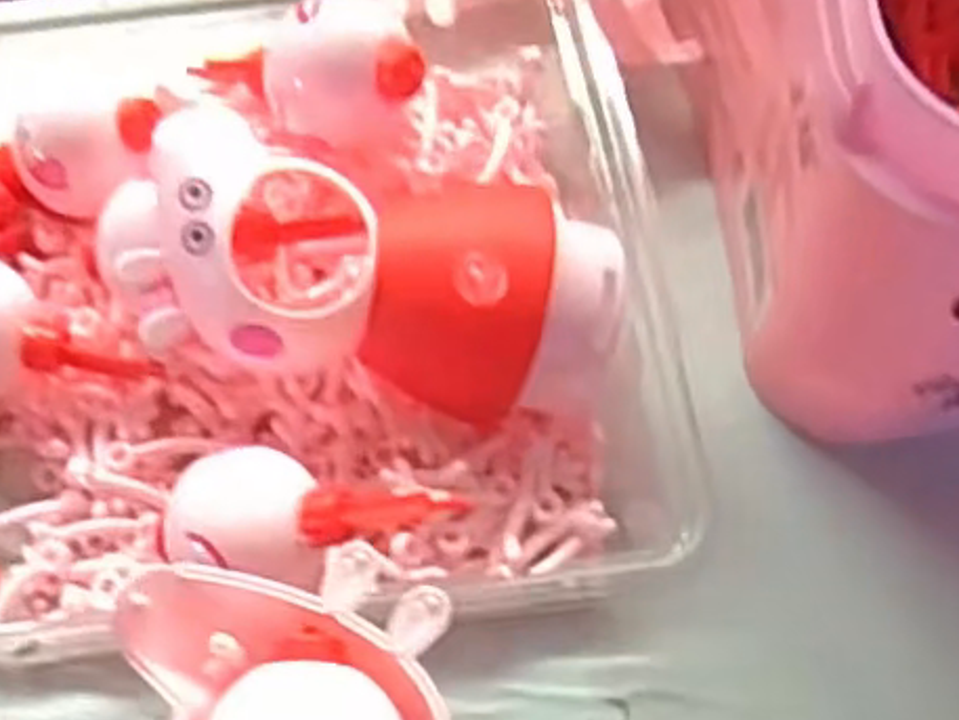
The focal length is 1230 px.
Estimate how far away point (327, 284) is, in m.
0.244
